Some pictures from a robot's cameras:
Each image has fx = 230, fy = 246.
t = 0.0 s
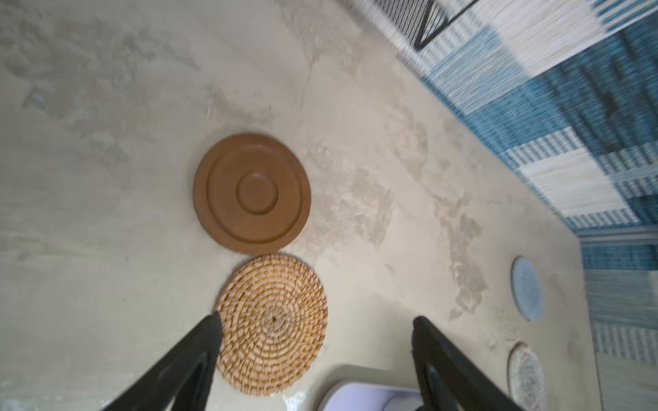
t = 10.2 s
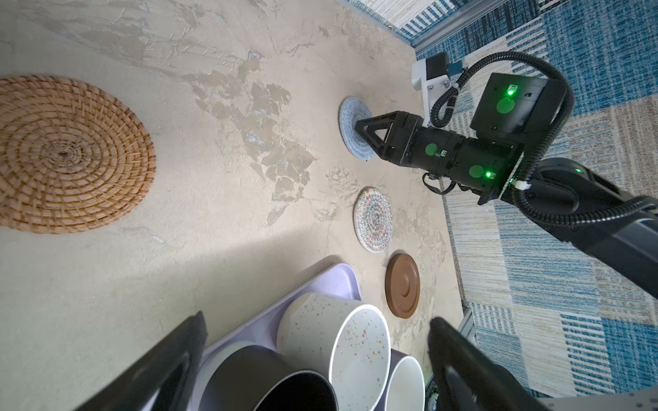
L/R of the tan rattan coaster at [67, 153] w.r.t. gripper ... left
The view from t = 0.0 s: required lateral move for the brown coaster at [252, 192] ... left
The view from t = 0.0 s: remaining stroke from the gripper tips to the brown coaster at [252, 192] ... 139 millimetres
